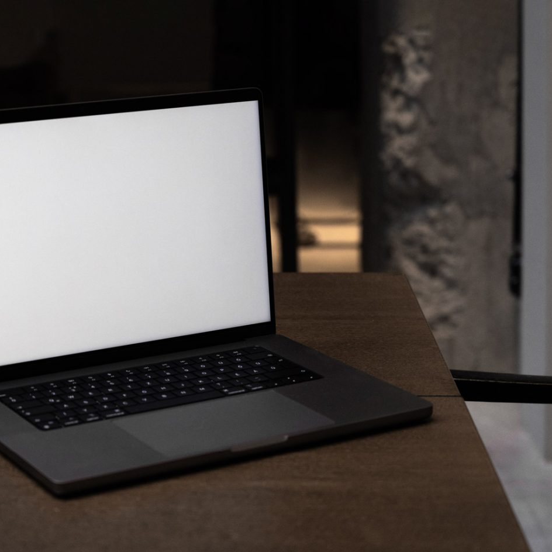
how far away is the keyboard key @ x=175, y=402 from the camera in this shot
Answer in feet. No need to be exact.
roughly 4 feet
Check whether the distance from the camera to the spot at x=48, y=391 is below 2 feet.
no
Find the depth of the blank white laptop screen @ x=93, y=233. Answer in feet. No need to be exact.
roughly 5 feet
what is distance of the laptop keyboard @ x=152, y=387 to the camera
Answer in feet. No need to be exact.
roughly 4 feet
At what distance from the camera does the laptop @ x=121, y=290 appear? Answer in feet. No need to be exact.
roughly 5 feet
